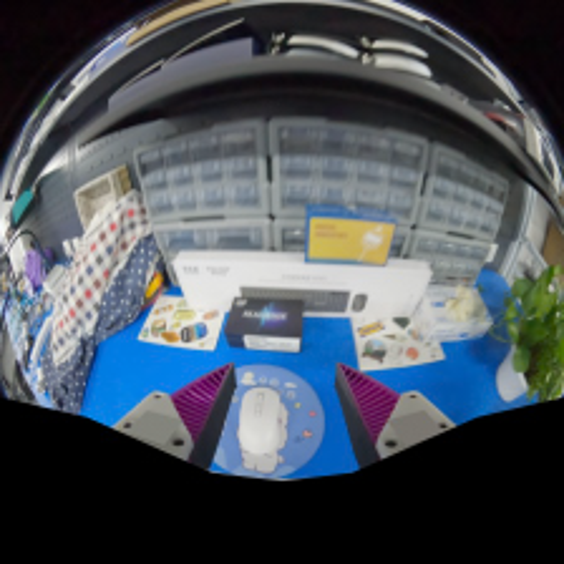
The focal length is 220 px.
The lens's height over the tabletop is 14.7in.
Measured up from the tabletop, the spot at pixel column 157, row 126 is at 17.0in.
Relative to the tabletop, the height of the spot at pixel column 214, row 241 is 5.8in.
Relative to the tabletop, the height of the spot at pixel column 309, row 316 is 0.0in.
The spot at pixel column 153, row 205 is 9.5in above the tabletop.
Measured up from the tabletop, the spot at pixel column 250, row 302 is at 2.1in.
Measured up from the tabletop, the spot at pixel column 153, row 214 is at 8.7in.
